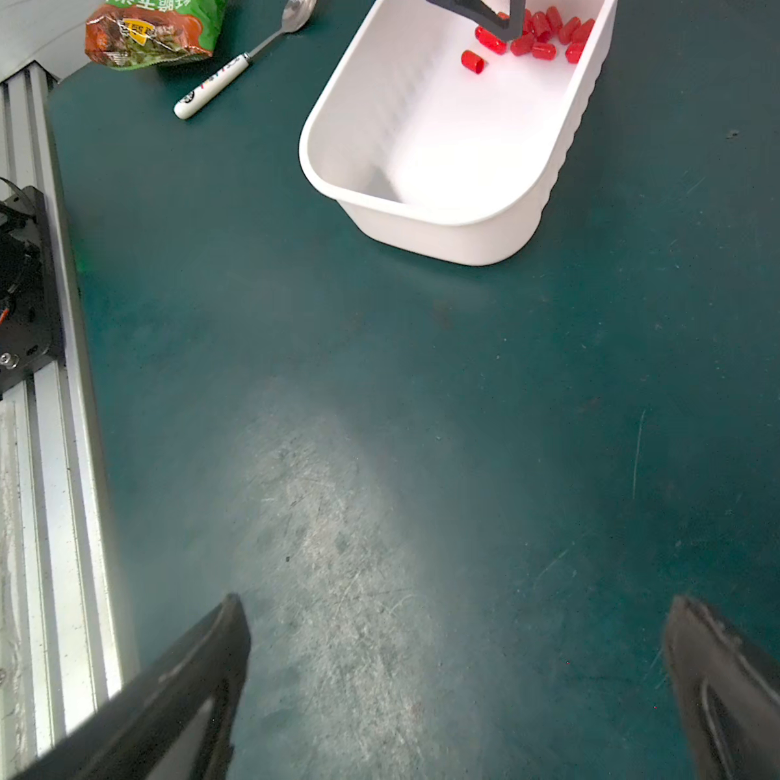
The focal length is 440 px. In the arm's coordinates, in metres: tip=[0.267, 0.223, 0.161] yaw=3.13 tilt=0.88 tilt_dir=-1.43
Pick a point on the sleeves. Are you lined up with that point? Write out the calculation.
Sleeves: at (541, 38)
Where the gripper would land if it went straight down: (501, 603)
Error right in the image ≈ 0.046 m
Error up in the image ≈ 0.389 m
Image right, in the arm's axes = (cos(yaw), sin(yaw)) = (cos(3.13), sin(3.13)) = (-1.000, 0.012)
Image up, in the arm's axes = (-sin(yaw), cos(yaw)) = (-0.012, -1.000)
Move = error right * image right + error up * image up = 0.046 * (-1.000, 0.012) + 0.389 * (-0.012, -1.000) = (-0.051, -0.388) m
Target = tip + move = (0.267, 0.223) + (-0.051, -0.388) = (0.216, -0.165) m
Distance to move = sqrt((-0.051)^2 + (-0.388)^2) = 0.391 m
Lined up (within 0.02 m)? 0.391 >= 0.02, so no
